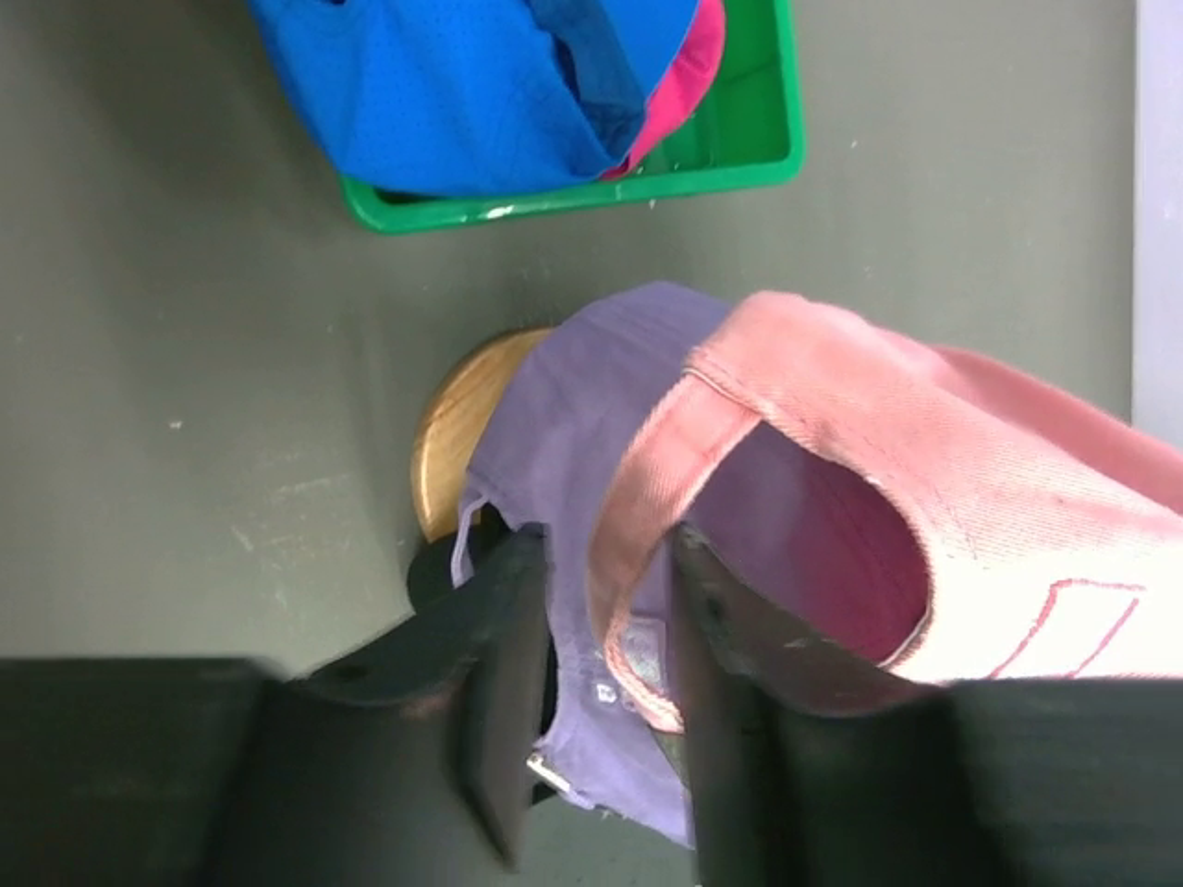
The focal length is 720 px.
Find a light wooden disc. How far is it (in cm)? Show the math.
Pixel: (457, 414)
Opposite edges: (418, 518), (502, 337)
Span in pixels = sqrt((502 - 418)^2 + (518 - 337)^2) = 200 px
Real span: about 10.3 cm
Depth = focal length * real span / span in pixels = 720 * 10.3 / 200 = 37.1 cm
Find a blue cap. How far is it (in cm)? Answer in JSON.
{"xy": [426, 97], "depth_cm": 23.9}
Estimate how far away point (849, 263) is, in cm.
50.3
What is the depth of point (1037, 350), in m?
0.620
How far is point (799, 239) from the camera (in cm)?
48.0
